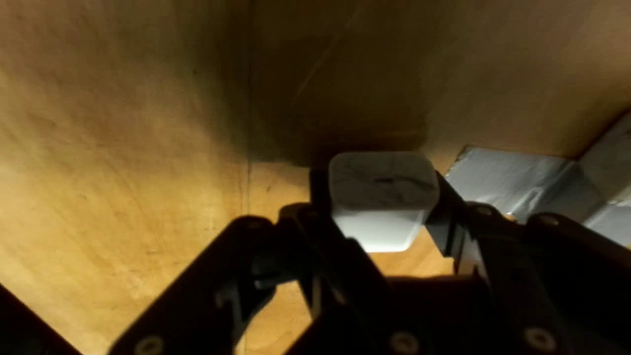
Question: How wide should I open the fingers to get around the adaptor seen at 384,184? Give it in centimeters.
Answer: 3.9 centimeters

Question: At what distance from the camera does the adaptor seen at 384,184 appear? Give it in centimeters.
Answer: 13.6 centimeters

